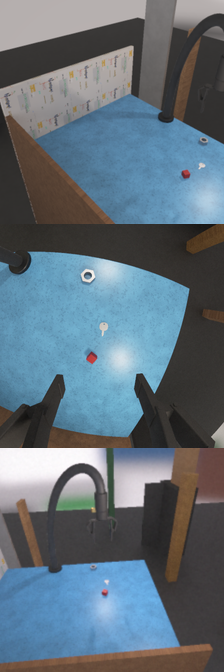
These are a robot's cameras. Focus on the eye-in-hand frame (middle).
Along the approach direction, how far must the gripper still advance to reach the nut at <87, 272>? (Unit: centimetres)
28.2 centimetres
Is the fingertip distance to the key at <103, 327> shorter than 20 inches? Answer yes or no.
yes
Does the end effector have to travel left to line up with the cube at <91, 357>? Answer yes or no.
yes
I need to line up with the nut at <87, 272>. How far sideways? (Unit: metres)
left by 0.034 metres
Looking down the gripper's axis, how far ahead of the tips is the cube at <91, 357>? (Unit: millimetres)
254 millimetres
